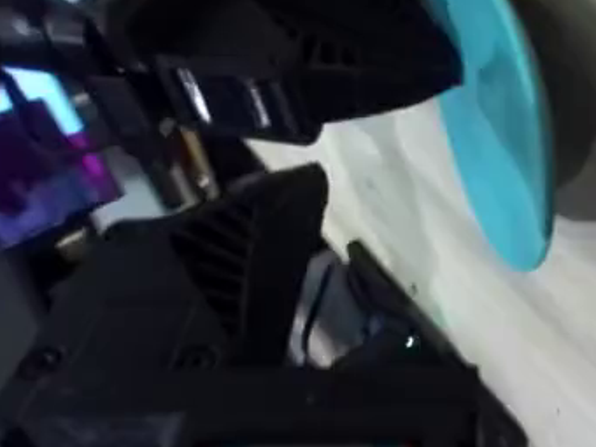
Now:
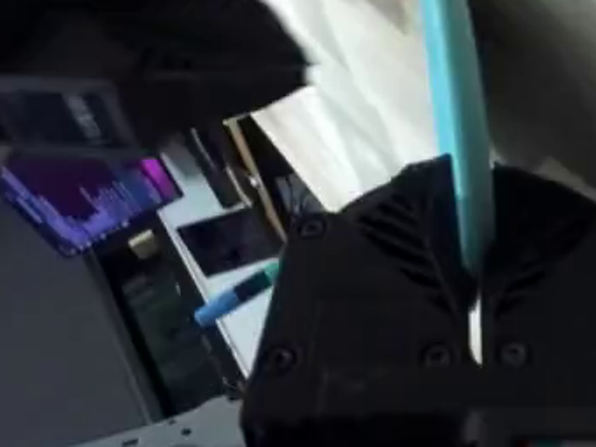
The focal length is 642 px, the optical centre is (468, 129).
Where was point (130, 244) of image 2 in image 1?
[59, 244]
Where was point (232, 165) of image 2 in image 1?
[181, 166]
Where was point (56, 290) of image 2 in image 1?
out of view
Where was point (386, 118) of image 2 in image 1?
hidden
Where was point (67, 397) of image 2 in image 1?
out of view
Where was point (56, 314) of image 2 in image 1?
out of view
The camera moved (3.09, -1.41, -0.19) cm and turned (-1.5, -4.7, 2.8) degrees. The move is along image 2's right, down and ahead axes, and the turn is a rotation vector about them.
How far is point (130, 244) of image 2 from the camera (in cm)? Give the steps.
Match in image 1: (59, 244)
Lens distortion: small
Corrected for the turn = (59, 244) rotated by (1.5, 4.7, -2.8) degrees = (136, 239)
Shift in x = 136 - 130 = 6 px, too small to triangulate
Estimated depth ≈ 276.0 cm
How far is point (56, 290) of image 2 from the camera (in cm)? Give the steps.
Match in image 1: out of view, so can't triangulate
Estimated depth ≈ 248.0 cm
